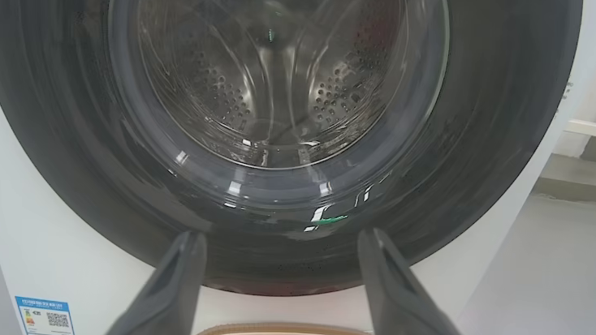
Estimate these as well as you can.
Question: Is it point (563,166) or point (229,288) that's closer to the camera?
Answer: Point (229,288).

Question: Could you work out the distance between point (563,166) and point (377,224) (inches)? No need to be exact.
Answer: About 51 inches.

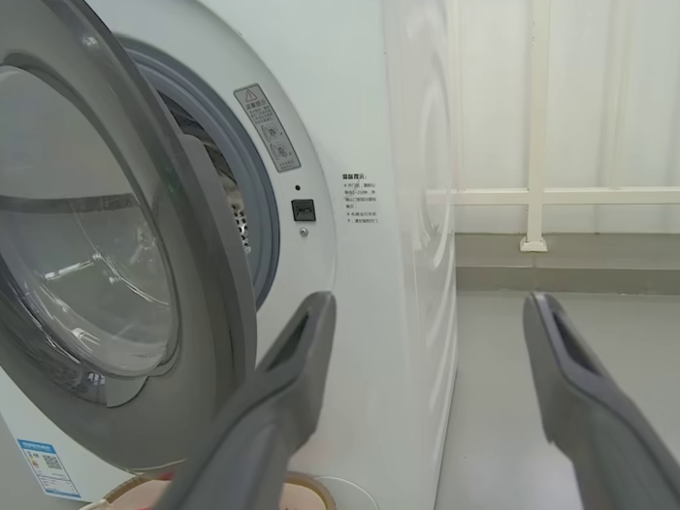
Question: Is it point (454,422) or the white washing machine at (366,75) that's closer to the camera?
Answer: The white washing machine at (366,75).

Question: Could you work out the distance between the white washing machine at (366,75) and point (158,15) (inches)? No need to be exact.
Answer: About 7 inches.

